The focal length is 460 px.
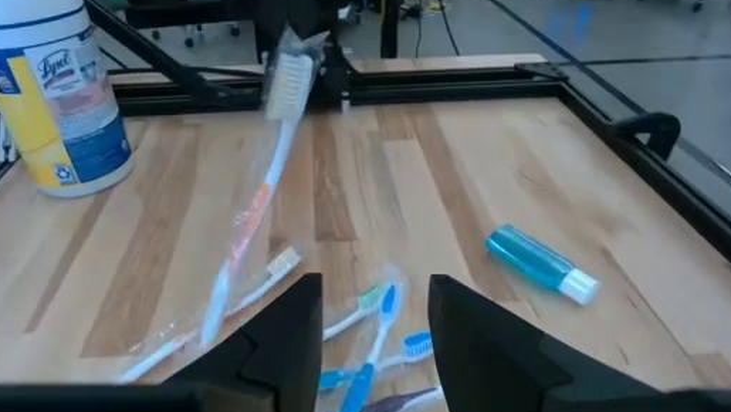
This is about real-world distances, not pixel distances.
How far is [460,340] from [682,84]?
348.6 centimetres

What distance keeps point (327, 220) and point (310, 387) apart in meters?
0.372

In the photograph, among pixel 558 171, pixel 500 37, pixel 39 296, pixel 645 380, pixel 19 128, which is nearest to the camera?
pixel 645 380

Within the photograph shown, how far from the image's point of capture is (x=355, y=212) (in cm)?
46.8

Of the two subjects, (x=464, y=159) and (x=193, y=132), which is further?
(x=193, y=132)

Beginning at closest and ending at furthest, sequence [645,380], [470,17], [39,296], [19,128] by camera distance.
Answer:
[645,380]
[39,296]
[19,128]
[470,17]

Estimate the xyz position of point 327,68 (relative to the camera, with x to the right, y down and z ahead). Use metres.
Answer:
(-0.055, -0.194, 0.656)

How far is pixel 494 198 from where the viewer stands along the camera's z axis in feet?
1.609

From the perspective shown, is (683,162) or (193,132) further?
(683,162)

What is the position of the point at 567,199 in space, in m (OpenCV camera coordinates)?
(0.207, -0.006, 0.490)

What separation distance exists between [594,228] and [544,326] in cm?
14.4

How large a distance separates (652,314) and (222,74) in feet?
2.164

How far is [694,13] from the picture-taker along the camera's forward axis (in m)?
4.115

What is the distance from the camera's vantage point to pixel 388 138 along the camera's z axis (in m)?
0.589

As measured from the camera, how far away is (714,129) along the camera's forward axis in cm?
246.5

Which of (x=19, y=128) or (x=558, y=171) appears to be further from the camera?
(x=558, y=171)

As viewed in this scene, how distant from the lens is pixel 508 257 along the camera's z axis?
405 millimetres

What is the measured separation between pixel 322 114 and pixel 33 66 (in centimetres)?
34.6

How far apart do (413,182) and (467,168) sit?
70 mm

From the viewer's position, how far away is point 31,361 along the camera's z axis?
0.315 m

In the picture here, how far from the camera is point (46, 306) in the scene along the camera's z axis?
0.356 meters

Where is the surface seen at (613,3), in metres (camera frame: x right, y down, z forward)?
(2.261, -1.849, 4.392)

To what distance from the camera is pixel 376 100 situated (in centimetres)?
66.8
